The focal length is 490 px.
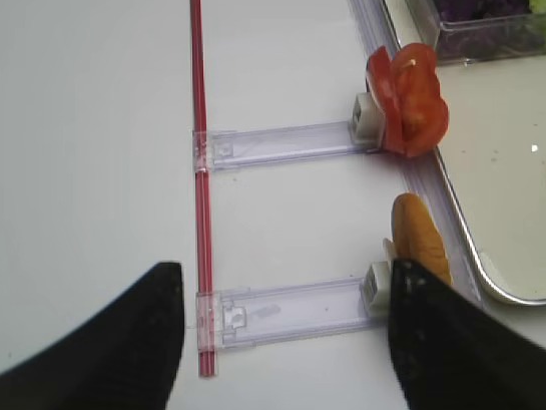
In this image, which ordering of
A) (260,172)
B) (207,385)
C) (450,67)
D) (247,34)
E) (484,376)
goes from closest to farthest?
(484,376) → (207,385) → (260,172) → (450,67) → (247,34)

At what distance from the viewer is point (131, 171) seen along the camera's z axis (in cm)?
40.0

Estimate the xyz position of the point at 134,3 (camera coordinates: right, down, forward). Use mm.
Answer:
(-143, -208, 504)

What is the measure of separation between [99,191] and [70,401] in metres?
0.35

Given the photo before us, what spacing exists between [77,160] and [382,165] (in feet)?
0.82

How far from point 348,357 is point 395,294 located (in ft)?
0.73

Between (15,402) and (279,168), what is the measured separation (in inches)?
13.37

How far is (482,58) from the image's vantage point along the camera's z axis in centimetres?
44.0

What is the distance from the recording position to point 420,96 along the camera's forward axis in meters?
0.37

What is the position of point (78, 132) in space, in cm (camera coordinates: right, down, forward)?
(-16.6, -6.2, 42.2)

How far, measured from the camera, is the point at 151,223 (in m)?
0.38

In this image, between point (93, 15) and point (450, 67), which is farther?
point (93, 15)

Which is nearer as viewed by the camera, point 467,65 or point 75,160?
point 75,160

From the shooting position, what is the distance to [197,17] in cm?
48.9

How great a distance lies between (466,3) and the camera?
0.44m

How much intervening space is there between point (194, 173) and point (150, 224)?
0.05 metres

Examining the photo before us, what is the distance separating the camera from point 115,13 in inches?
19.55

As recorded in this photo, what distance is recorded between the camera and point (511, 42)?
426 millimetres

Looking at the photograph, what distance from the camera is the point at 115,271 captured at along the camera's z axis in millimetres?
358

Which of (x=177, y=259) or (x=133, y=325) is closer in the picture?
(x=133, y=325)

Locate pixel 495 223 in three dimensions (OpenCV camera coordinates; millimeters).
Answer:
(165, 13, 364)

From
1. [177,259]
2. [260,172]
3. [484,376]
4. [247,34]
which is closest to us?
[484,376]
